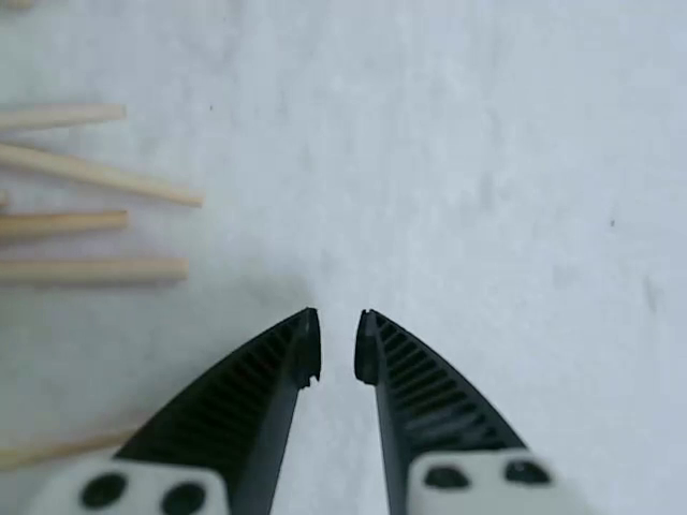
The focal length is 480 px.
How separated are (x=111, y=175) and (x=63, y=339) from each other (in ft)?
0.16

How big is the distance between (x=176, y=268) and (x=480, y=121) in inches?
4.91

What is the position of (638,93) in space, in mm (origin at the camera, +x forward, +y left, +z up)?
(219, -129, 74)

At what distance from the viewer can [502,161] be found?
0.630ft

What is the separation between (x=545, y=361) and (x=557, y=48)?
0.13 meters

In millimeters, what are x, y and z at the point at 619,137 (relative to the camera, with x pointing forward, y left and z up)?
(213, -117, 53)

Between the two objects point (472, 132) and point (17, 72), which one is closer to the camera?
point (17, 72)

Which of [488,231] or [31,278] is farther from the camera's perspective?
[488,231]

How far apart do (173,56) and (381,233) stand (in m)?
0.09

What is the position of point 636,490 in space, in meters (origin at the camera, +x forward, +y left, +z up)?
(0.216, -0.126, -0.104)

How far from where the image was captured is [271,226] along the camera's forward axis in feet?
0.52

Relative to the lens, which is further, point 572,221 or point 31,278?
point 572,221

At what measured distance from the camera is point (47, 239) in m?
0.14

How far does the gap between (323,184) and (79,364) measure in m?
0.09

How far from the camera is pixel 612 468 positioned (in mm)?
211

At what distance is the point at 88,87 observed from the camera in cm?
14.3

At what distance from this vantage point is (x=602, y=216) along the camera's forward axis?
0.686ft

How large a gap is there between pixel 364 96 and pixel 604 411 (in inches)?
6.49

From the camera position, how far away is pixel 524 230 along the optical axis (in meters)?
0.20

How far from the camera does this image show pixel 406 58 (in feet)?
0.58

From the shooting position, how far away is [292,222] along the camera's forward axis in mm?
162
